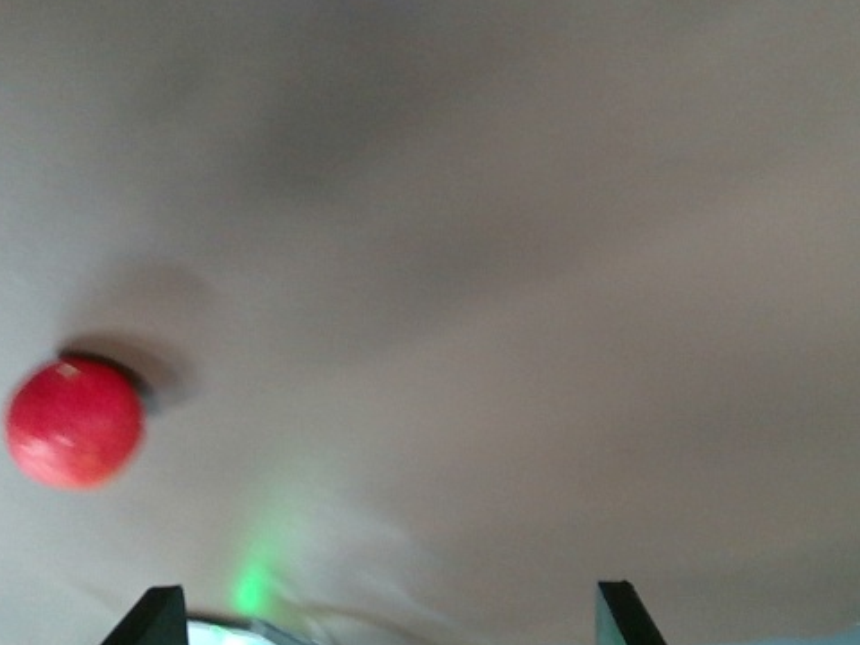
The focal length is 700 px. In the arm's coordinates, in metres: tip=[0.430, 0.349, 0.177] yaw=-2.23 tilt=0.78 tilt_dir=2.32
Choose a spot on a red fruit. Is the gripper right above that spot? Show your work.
Red fruit: pixel (72, 423)
Where the gripper would land: (473, 151)
Error right in the image ~ -0.213 m
Error up in the image ~ -0.163 m
Image right, in the arm's axes = (cos(yaw), sin(yaw)) = (cos(-2.23), sin(-2.23)) = (-0.612, -0.790)
Image up, in the arm's axes = (-sin(yaw), cos(yaw)) = (0.790, -0.612)
Move = error right * image right + error up * image up = -0.213 * (-0.612, -0.790) + (-0.163) * (0.790, -0.612) = (0.002, 0.268) m
Goal = tip + move = (0.430, 0.349) + (0.002, 0.268) = (0.432, 0.617) m
Length of the move = sqrt(0.002**2 + 0.268**2) = 0.268 m
Lined up (within 0.02 m)? 0.268 >= 0.02, so no
